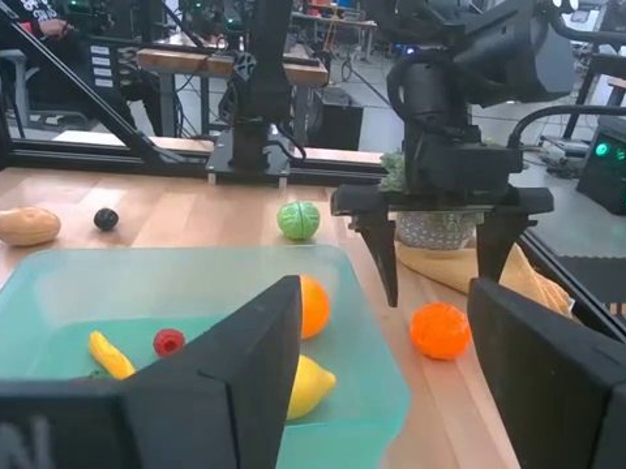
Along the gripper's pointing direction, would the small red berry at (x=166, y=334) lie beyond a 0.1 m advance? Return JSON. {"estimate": true}
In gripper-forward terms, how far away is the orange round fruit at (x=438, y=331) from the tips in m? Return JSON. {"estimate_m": 0.210}
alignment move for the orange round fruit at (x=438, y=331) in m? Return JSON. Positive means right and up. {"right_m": 0.075, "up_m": -0.151}
